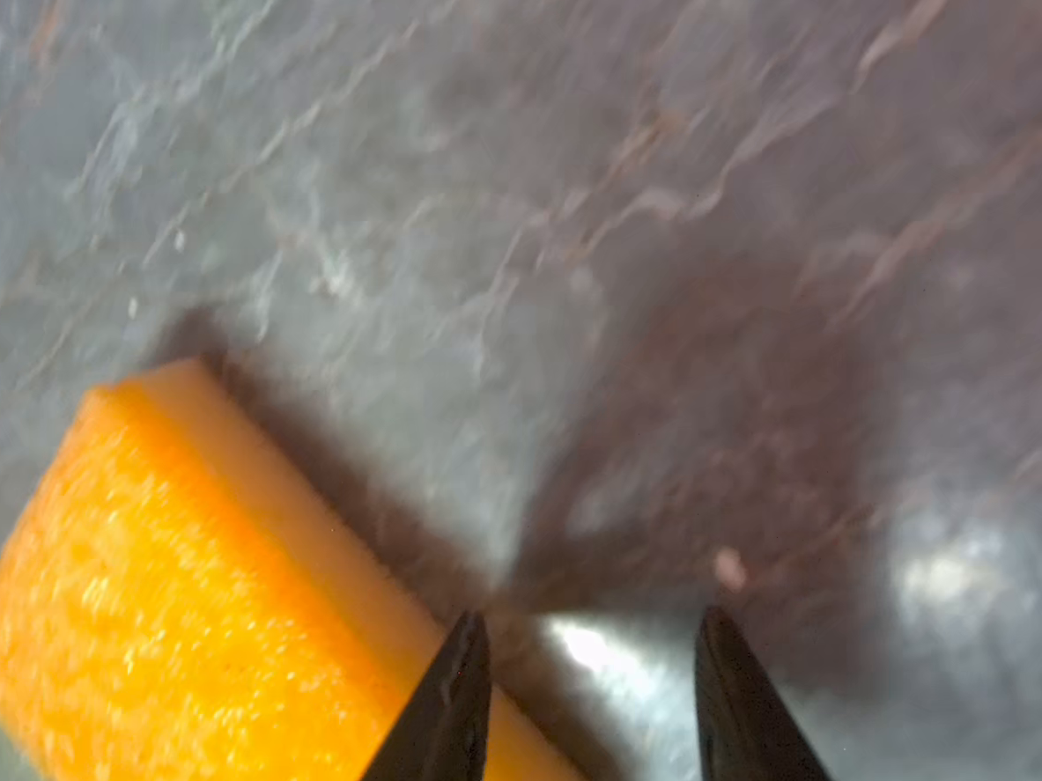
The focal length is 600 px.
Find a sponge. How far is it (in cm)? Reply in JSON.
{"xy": [190, 644], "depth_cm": 9.5}
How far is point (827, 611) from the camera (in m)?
0.09
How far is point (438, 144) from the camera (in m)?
0.10
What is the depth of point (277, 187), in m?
0.11
